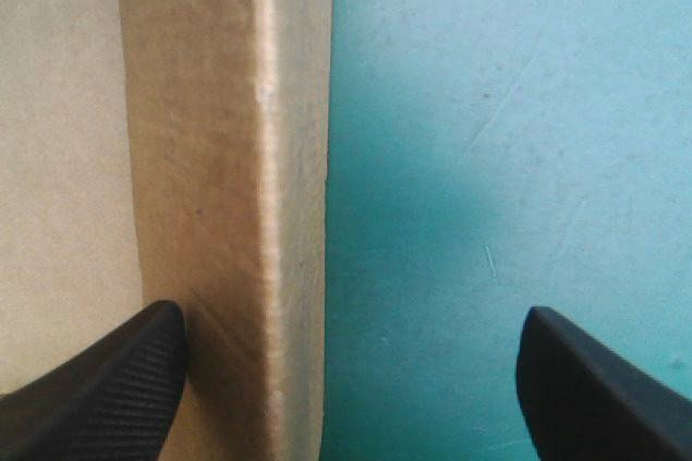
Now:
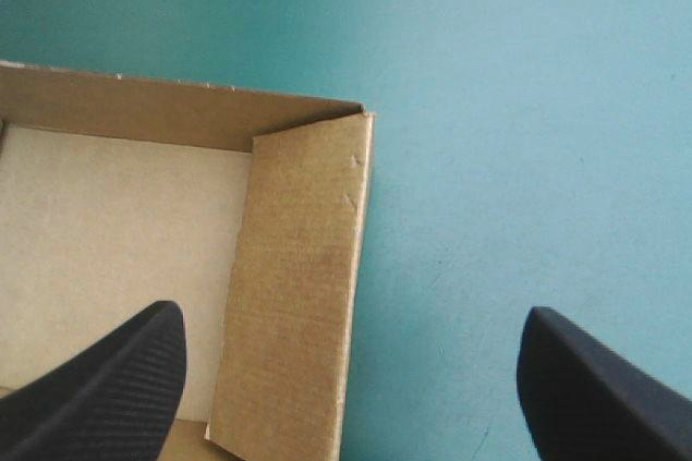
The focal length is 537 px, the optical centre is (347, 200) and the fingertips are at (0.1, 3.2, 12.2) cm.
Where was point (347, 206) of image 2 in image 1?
[232, 5]
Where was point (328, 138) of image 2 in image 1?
out of view
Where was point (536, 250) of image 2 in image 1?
[686, 49]
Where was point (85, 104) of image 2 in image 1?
out of view
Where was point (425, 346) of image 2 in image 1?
[461, 252]
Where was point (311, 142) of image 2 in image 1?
out of view
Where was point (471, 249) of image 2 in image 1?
[550, 61]
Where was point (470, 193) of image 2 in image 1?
out of view
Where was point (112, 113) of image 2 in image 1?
out of view
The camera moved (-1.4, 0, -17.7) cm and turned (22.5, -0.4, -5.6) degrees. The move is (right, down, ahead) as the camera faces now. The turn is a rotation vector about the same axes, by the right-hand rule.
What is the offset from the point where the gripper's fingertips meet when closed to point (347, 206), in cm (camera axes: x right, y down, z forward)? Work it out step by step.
Match in image 1: (232, 5)
Lens distortion: small
Corrected for the turn = (232, 5) rotated by (-22.5, 0.4, 5.6) degrees = (251, 214)
Disparity in x = 251 - 347 = -96 px
Pixels from centre = 251 - 347 = -96 px
Depth = (focal length * move right - pixels from centre * move ahead) / disparity = (537 * (-1.4) - (-96) * (-17.7)) / (-96) = (-751.8 - 1699.2) / (-96) = -2451 / (-96) = 25.5 cm
Right of the camera = (x - centre x) * depth / focal length = (347 - 347) * 25.5 / 537 = 0.0 cm
Down from the camera = (y - centre y) * depth / focal length = (206 - 200) * 25.5 / 537 = 0.3 cm
Offset = (right, down, depth) - fingertips = (0.0, 0.3, 25.5) - (0.1, 3.2, 12.2) = (-0.1, -2.9, 13.3) cm
Between the fingers? no
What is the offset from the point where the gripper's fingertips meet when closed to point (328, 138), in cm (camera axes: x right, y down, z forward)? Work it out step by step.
Match in image 1: out of view, so can't triangulate
Depth ≈ 27.8 cm
Right of the camera = (x - centre x) * depth / focal length = (328 - 347) * 27.8 / 537 = -1.0 cm
Down from the camera = (y - centre y) * depth / focal length = (138 - 200) * 27.8 / 537 = -3.2 cm
Offset = (right, down, depth) - fingertips = (-1.0, -3.2, 27.8) - (0.1, 3.2, 12.2) = (-1.1, -6.4, 15.6) cm
Between the fingers? no
